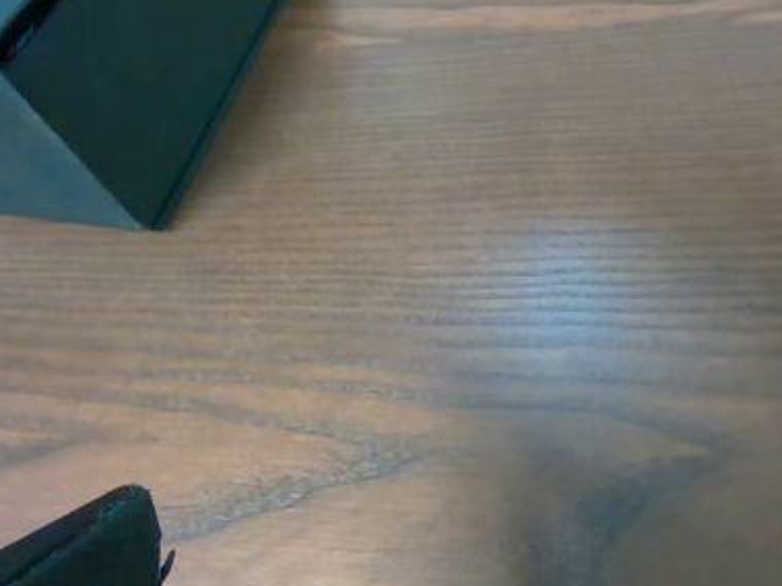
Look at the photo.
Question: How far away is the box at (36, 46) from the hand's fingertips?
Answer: about 0.194m

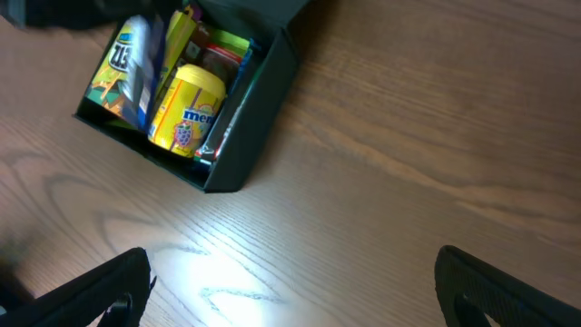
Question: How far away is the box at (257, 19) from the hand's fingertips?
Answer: about 0.274m

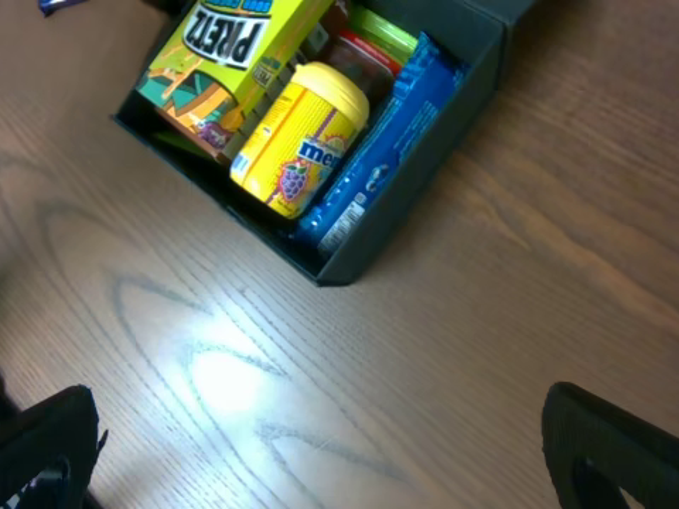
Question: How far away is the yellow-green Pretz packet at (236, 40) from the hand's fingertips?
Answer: about 0.267m

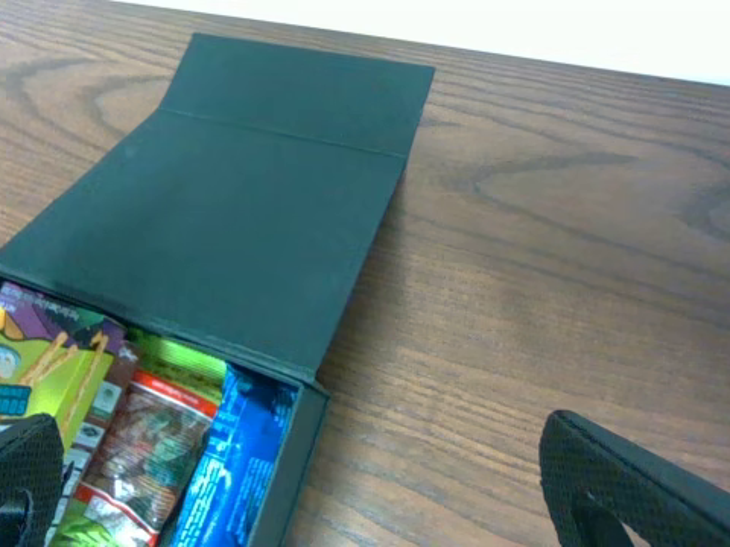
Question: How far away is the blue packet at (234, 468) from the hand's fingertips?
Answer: about 0.182m

